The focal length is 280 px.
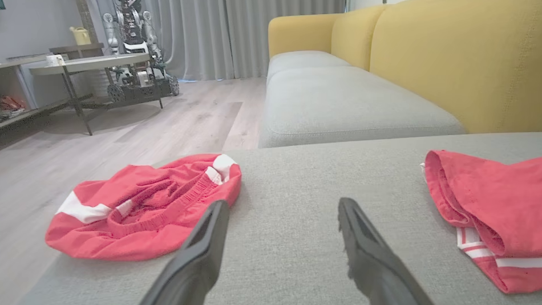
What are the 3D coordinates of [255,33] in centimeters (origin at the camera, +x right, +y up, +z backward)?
(-19.8, 153.4, -380.4)

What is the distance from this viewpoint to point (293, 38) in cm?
293.8

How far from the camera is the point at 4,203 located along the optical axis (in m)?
1.220

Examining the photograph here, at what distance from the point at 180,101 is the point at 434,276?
9.352 feet

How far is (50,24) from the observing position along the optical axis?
9.287 ft

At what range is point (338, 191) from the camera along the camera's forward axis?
36.7 cm

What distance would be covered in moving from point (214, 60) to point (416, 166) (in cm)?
385.5

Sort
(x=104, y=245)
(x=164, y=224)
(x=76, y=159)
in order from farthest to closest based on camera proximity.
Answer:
1. (x=76, y=159)
2. (x=164, y=224)
3. (x=104, y=245)

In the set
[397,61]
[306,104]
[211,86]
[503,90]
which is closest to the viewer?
[503,90]

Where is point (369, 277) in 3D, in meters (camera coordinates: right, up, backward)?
(0.028, -0.036, -0.075)

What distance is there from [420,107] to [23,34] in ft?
10.496

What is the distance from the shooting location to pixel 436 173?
0.327 m

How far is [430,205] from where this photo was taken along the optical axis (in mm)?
322

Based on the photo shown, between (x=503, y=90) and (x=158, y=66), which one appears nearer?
(x=503, y=90)

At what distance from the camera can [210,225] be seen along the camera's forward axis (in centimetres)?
8.6

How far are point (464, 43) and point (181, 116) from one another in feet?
6.425

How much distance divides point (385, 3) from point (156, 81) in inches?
86.20

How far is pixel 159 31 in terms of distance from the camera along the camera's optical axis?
150.36 inches

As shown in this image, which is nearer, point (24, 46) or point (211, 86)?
point (24, 46)

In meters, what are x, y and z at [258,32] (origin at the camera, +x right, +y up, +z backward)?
(-0.160, 1.554, -3.799)

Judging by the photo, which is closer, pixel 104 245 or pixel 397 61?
pixel 104 245

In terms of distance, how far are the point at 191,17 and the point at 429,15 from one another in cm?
336.2

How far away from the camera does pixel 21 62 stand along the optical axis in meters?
2.033
